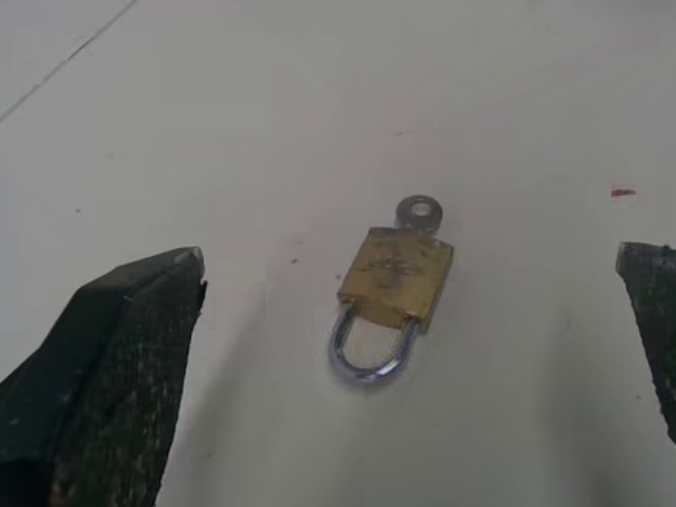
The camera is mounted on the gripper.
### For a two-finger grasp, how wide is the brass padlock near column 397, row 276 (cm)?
2.3

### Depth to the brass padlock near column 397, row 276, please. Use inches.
5.9

